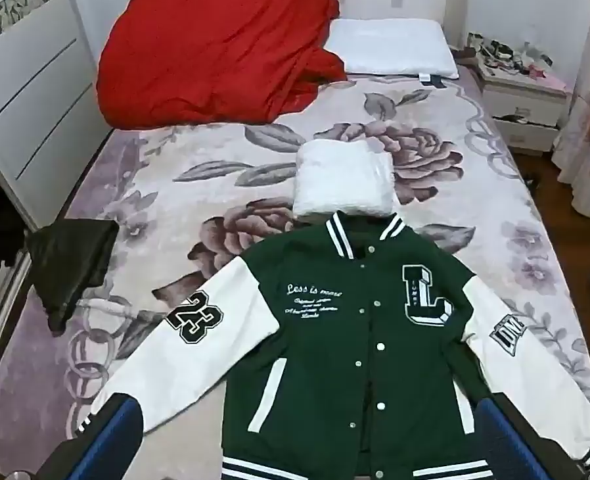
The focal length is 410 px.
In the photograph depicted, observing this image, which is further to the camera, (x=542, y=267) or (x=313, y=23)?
(x=313, y=23)

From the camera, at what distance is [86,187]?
1132mm

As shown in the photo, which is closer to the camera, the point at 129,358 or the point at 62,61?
the point at 129,358

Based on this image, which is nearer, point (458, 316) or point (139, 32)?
point (458, 316)

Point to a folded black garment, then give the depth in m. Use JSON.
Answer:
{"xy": [74, 258], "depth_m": 0.899}

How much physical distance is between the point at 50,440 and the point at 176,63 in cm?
120.3

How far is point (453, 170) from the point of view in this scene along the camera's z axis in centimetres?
106.6

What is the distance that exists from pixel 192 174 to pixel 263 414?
0.708 m

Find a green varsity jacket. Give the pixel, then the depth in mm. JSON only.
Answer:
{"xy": [343, 351], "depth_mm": 707}

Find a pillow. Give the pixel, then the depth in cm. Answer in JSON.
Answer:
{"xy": [393, 45], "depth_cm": 145.6}

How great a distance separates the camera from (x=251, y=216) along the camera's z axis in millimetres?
980

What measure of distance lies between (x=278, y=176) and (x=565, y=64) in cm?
174.8

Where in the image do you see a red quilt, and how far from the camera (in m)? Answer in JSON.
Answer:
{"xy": [212, 48], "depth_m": 1.259}

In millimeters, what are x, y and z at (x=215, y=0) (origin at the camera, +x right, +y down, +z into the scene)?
(-300, -909, 1322)

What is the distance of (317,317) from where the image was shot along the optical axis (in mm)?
755

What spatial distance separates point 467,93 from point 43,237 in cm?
148.3

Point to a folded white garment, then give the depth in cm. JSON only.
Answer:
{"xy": [347, 179], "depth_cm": 93.1}

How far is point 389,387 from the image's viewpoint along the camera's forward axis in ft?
2.144

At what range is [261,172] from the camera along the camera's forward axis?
108.5 cm

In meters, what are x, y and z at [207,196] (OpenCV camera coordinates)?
(-0.226, -0.114, 1.037)

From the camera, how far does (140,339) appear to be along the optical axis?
0.777m

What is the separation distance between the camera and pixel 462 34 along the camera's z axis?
162.0 centimetres
